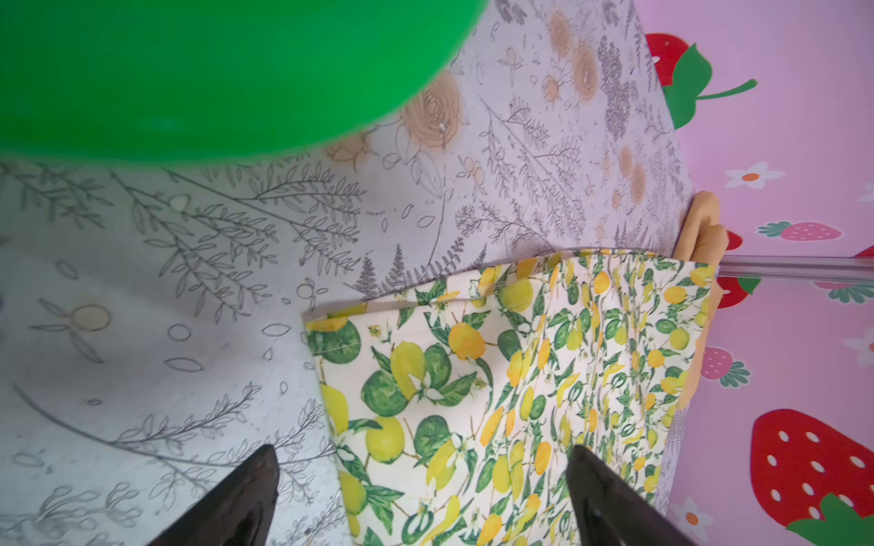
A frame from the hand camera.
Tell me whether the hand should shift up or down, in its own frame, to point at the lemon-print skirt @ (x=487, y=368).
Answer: You'd move down.
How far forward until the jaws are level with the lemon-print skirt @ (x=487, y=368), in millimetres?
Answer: About 74 millimetres along the axis.
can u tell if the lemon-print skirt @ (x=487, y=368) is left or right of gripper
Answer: Right, I think.
